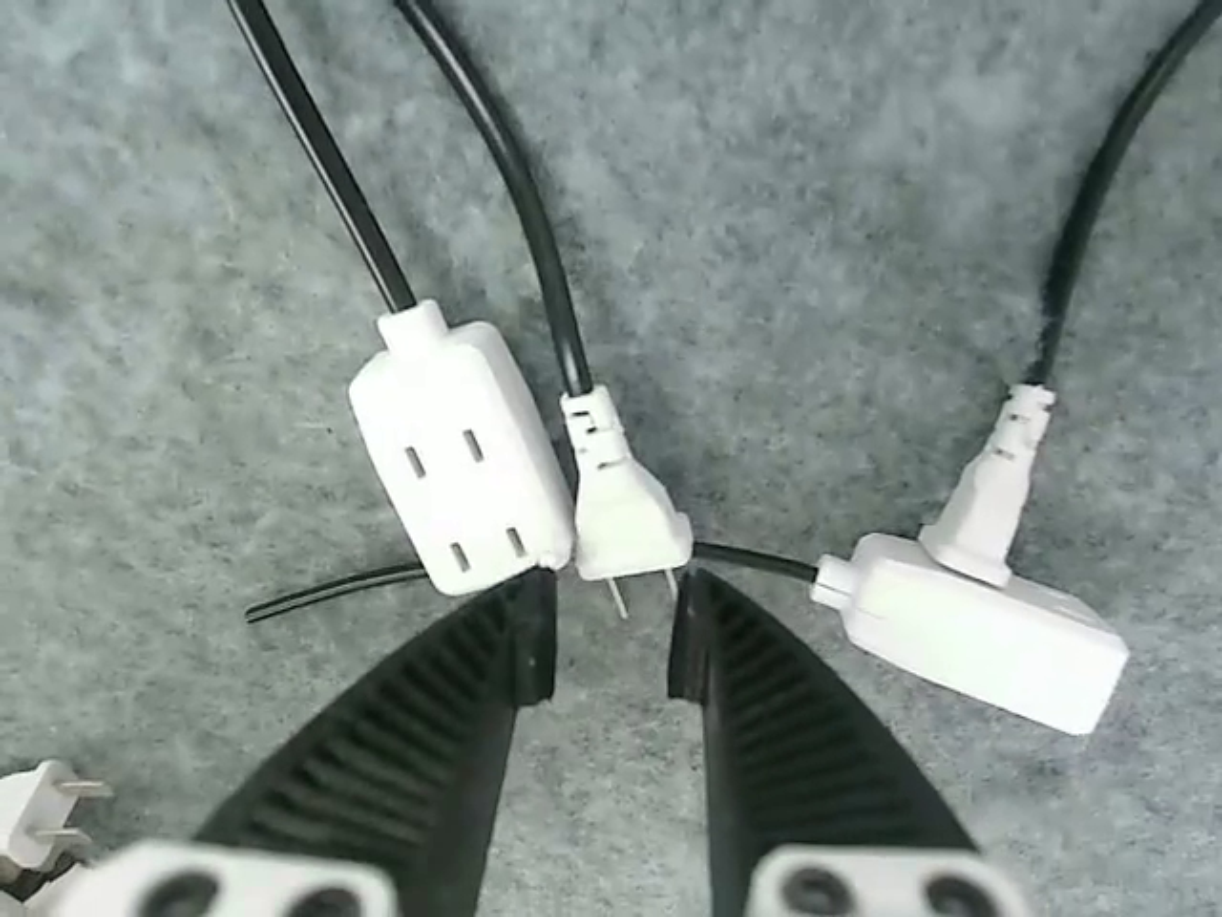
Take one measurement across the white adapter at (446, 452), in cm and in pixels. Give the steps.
Actual size: about 3.3 cm
Edge pixels: (381, 478), (539, 415)
Size in the image = sqrt((539 - 381)^2 + (478 - 415)^2) = 170 px
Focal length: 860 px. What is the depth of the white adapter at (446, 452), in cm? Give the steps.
Depth = focal length * actual size / size in the image = 860 * 3.3 / 170 = 16.7 cm
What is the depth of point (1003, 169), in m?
0.164
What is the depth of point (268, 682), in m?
0.212
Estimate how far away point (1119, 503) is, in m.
0.191
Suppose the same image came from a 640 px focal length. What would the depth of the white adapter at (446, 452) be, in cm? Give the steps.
Depth = focal length * actual size / size in the image = 640 * 3.3 / 170 = 12.4 cm
